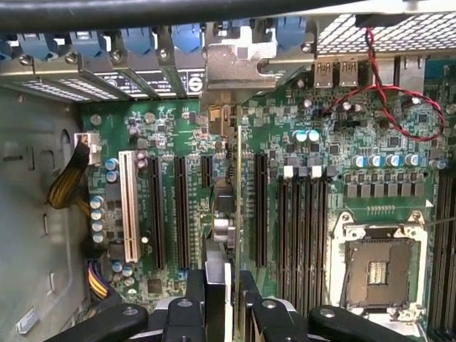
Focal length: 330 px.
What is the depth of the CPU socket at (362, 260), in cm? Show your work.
Real size ≈ 7.9 cm
Opposite edges: (327, 260), (426, 260)
Apparent size = 426 - 327 = 99 px
Depth = focal length × real size / apparent size = 330 × 7.9 / 99 = 26.3 cm
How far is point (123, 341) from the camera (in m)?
0.095
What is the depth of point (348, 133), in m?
0.251
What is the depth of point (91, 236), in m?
0.282
